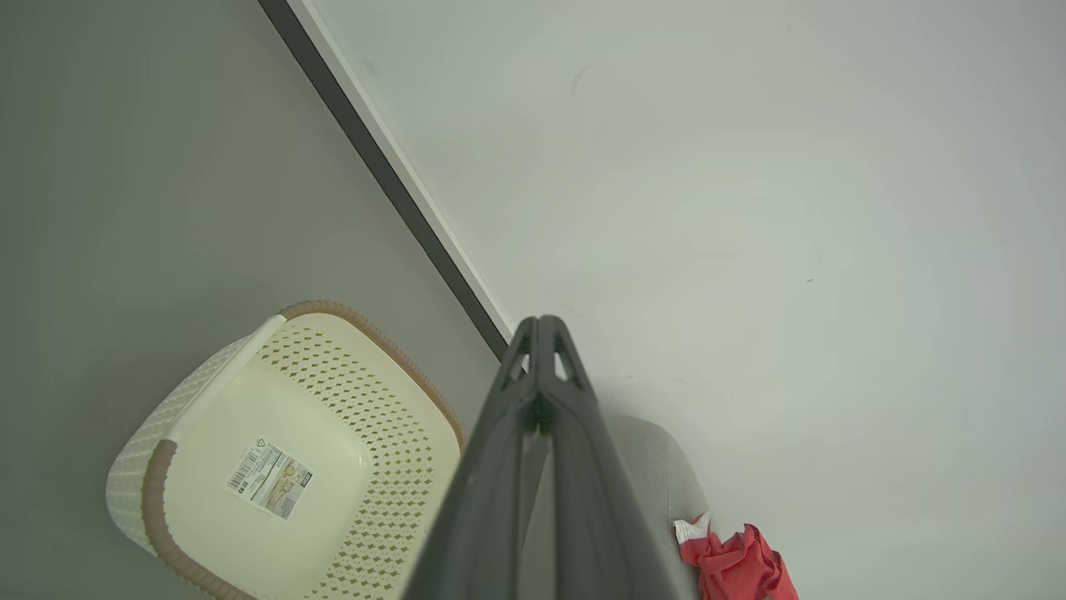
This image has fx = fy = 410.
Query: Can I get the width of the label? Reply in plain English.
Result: Something like 79 millimeters.
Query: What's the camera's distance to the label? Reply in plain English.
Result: 440 millimeters.
